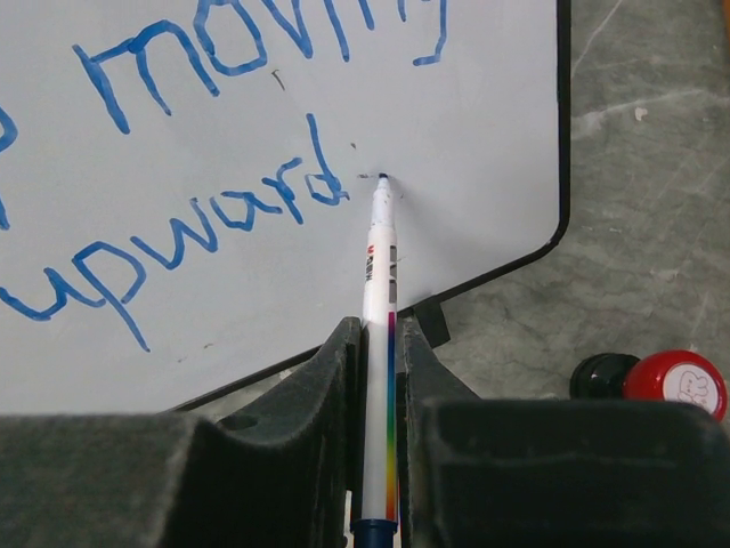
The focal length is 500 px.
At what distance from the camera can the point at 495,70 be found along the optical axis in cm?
16.2

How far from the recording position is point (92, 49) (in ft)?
0.465

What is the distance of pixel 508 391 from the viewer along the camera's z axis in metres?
0.262

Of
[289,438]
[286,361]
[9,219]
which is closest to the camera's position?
[289,438]

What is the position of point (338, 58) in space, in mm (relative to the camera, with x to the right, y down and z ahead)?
(-8, -66, 153)

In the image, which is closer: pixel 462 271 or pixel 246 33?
pixel 246 33

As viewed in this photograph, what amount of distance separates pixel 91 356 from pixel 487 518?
22.6 centimetres

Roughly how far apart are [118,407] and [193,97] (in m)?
0.158

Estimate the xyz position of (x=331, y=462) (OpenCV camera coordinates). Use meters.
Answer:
(-0.006, 0.032, 0.084)

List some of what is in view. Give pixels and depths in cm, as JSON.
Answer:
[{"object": "red-and-black cap", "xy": [676, 383], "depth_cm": 18.8}, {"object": "white marker", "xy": [378, 285], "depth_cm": 14.9}]

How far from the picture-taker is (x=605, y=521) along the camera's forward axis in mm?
29

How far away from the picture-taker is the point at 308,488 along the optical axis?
65 mm

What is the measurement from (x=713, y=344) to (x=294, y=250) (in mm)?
241

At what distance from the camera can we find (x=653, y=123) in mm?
297

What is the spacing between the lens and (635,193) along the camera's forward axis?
28.7 cm

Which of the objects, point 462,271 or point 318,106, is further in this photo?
point 462,271

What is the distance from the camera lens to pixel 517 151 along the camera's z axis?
184 mm

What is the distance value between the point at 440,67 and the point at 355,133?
1.39 inches
